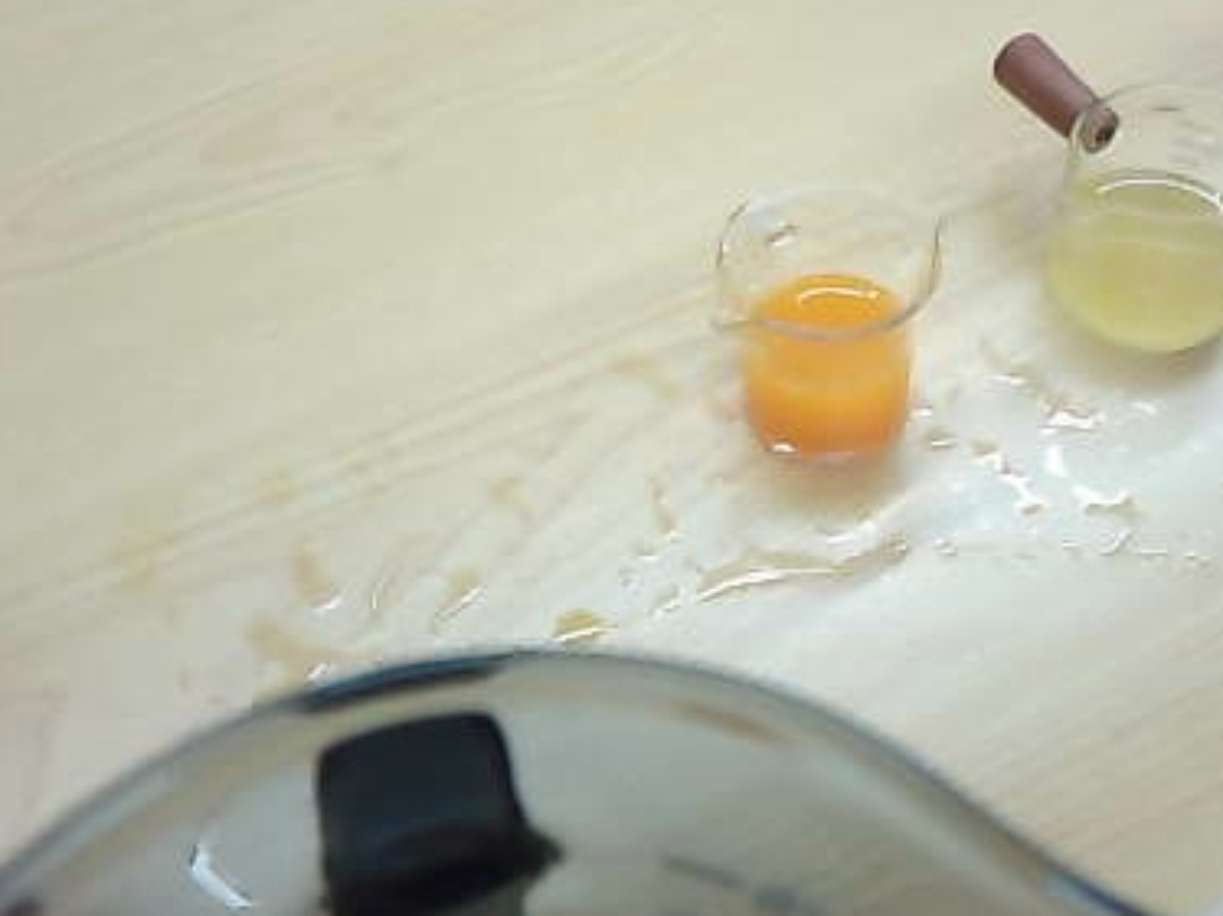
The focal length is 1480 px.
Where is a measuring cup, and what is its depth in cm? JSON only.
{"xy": [822, 269], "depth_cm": 43.9}
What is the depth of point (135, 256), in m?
0.50
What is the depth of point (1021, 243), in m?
0.49
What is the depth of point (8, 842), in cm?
37.3
